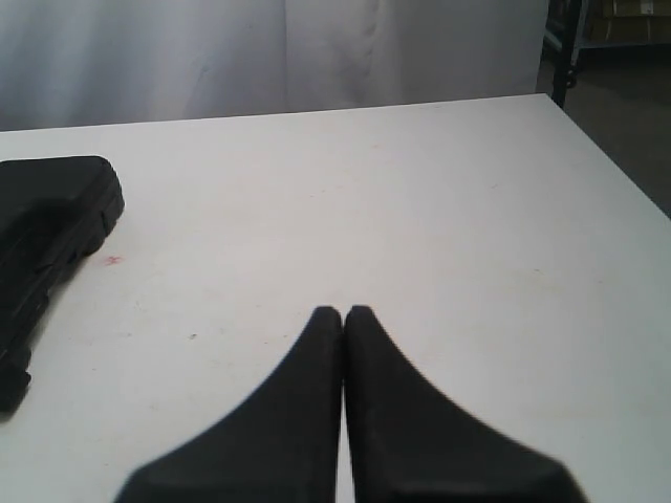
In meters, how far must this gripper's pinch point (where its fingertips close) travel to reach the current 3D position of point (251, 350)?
0.242

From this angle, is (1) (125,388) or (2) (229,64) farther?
(2) (229,64)

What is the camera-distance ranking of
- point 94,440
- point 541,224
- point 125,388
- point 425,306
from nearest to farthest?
1. point 94,440
2. point 125,388
3. point 425,306
4. point 541,224

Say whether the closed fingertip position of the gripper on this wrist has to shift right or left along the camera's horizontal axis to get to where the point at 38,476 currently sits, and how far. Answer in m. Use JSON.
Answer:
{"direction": "left", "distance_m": 0.163}

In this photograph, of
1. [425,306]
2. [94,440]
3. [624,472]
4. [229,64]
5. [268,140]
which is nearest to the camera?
[624,472]

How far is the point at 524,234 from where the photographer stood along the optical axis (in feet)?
1.444

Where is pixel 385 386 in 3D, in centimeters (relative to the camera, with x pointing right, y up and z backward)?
(0.8, -2.4, -8.0)

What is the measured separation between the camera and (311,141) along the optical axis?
60.2 centimetres

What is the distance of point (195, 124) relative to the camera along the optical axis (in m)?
0.660

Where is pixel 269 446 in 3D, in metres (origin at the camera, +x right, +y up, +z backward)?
(-0.008, -0.026, -0.062)

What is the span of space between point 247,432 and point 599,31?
120.42 inches

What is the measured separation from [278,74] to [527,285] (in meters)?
0.543

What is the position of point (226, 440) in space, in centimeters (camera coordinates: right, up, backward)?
(-1.3, -2.6, -6.4)

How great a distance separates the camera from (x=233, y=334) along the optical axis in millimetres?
362

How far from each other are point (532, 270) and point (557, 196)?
0.117m

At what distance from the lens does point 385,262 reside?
418 millimetres

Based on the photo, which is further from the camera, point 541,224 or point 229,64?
point 229,64

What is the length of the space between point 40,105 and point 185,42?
0.860 ft

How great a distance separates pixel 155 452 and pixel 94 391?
0.218 feet

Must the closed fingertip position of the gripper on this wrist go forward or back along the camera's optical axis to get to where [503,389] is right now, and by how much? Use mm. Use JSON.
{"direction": "forward", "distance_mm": 195}

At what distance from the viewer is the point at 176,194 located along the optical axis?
52.1 centimetres

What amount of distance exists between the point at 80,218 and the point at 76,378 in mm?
140

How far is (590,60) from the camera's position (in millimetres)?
2721

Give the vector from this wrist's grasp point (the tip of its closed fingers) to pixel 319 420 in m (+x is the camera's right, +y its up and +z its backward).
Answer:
(-0.004, 0.008, 0.051)

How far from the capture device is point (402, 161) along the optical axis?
55.4cm

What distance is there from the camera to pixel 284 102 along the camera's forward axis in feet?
2.676
